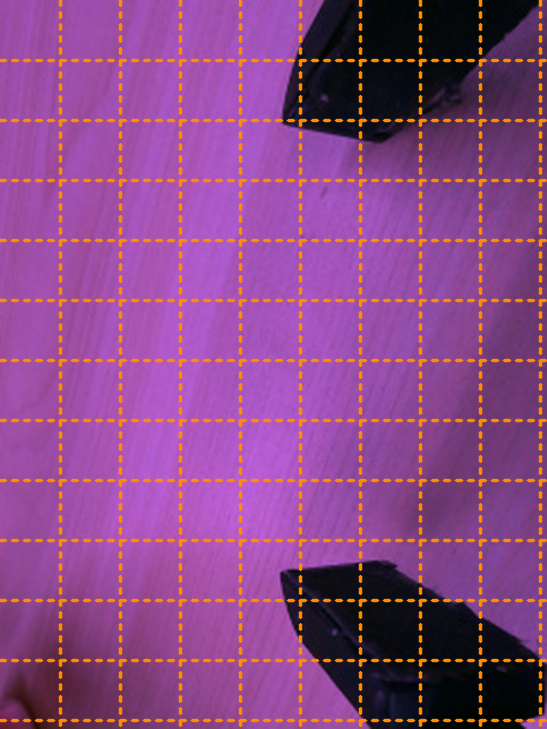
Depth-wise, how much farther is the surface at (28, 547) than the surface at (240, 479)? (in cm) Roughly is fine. About 4 centimeters
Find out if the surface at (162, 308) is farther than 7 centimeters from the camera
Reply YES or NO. YES
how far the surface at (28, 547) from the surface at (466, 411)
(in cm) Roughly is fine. About 15 centimeters
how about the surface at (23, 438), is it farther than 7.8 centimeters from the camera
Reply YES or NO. YES
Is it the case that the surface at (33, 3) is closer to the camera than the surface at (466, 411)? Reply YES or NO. NO
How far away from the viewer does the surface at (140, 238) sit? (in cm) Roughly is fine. About 14 centimeters
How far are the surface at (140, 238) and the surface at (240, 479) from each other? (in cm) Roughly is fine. About 7 centimeters
